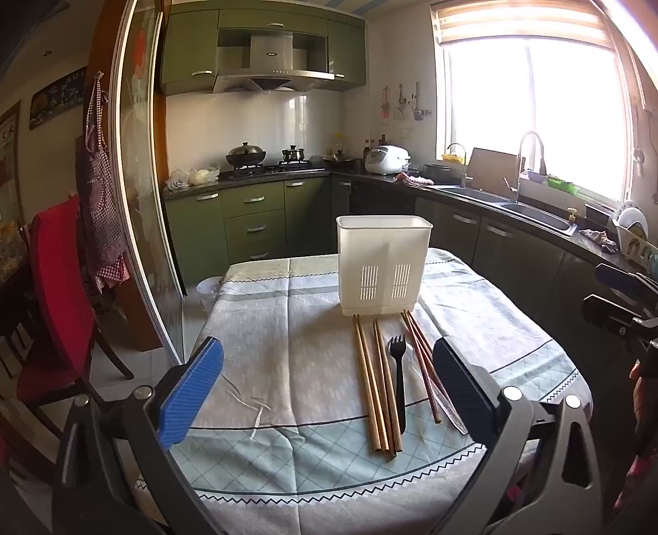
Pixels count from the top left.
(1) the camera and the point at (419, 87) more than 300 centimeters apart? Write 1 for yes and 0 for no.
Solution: 0
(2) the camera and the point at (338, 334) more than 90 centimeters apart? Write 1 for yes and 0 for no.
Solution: 0
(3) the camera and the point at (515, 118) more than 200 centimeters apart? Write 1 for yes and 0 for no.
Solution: 0
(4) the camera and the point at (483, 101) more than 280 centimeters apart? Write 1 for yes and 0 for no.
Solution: 0
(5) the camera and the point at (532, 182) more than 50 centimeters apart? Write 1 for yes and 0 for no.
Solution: 1
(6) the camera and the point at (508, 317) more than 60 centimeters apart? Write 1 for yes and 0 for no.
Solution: 0
